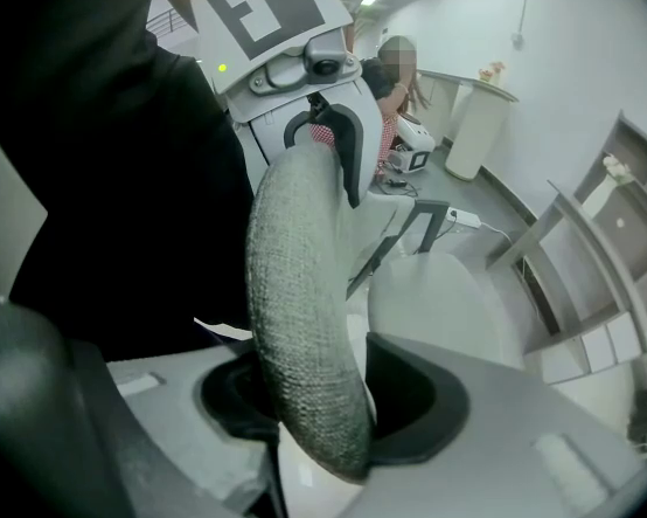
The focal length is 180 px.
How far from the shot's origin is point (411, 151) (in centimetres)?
101.0

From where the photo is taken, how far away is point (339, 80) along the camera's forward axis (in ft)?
0.321

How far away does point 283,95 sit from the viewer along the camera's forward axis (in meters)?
0.100

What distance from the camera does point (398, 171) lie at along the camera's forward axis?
110.1 centimetres

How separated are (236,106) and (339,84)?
8.3 cm

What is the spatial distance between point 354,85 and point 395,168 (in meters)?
1.220

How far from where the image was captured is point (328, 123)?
0.146 m

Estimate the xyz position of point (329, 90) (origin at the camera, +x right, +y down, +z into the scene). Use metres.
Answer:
(0.003, -0.132, 0.104)

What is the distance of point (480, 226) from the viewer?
0.805 m

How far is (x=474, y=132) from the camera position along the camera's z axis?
85.5 centimetres

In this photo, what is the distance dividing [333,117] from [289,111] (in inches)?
1.65

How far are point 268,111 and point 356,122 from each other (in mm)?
73

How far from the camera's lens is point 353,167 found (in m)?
0.147

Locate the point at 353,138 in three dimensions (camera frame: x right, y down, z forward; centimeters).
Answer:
(2.5, -10.6, 13.3)

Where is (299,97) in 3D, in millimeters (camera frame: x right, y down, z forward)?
(-21, -122, 104)

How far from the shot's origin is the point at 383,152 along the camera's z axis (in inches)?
36.85

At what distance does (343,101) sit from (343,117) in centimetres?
1.4
